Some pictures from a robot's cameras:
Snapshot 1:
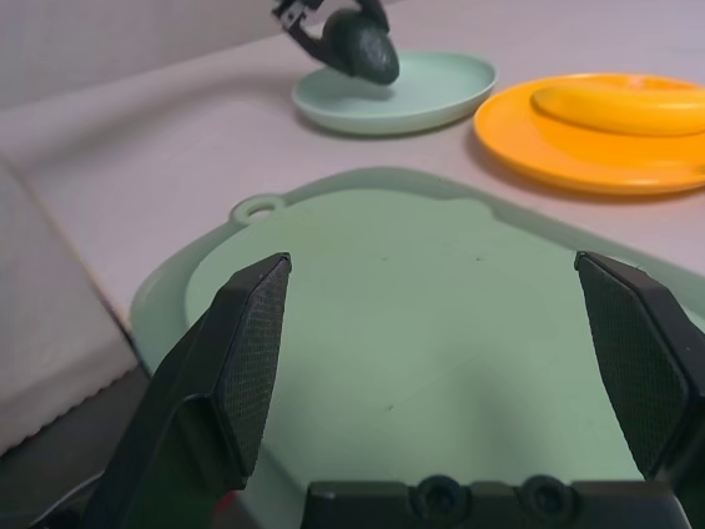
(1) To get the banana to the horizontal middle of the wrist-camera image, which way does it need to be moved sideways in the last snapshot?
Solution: left
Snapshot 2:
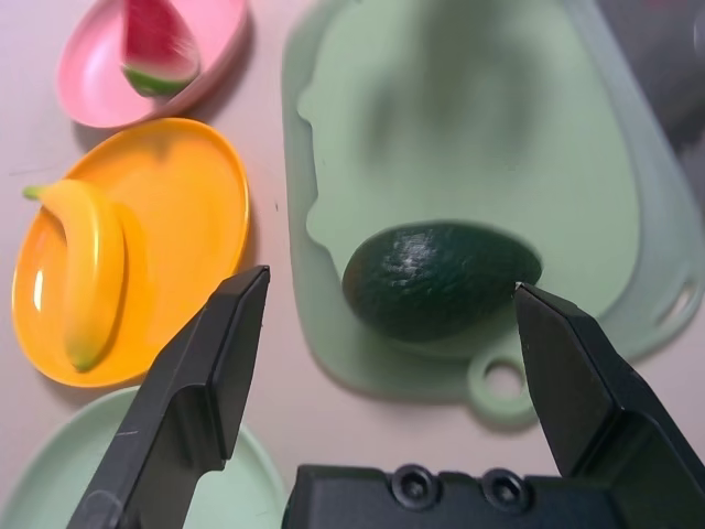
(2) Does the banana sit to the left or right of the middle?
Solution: left
